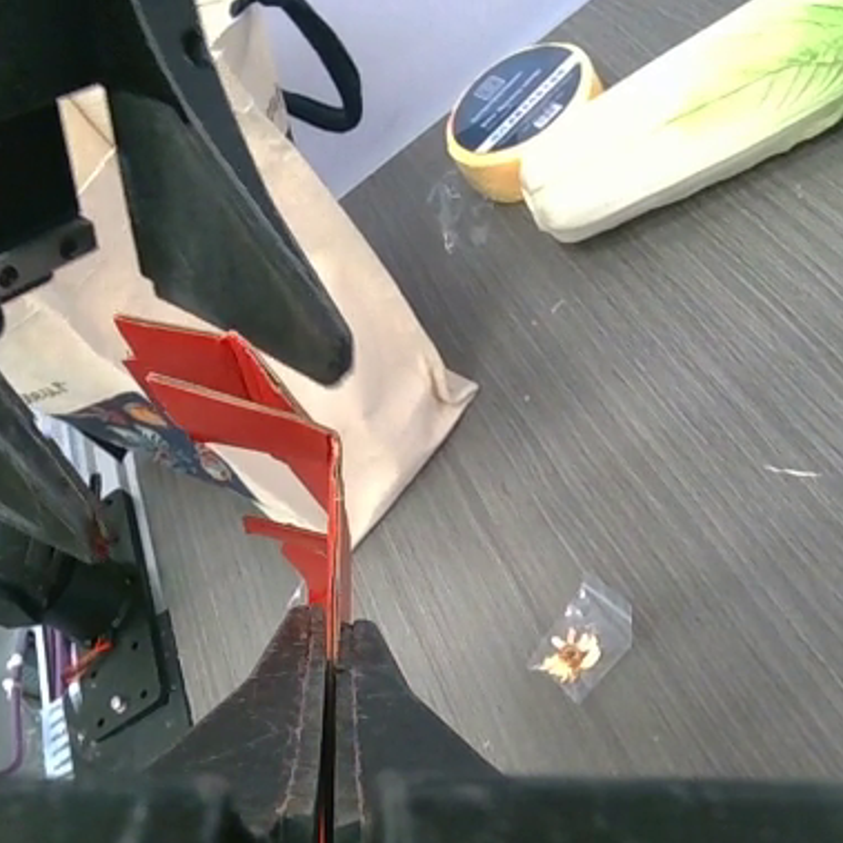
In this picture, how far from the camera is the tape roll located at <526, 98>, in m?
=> 0.583 m
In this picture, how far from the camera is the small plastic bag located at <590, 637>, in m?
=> 0.441 m
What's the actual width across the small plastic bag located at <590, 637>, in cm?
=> 3.5 cm
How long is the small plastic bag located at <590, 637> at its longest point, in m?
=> 0.054 m
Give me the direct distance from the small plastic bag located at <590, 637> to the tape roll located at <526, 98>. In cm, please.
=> 37.2 cm
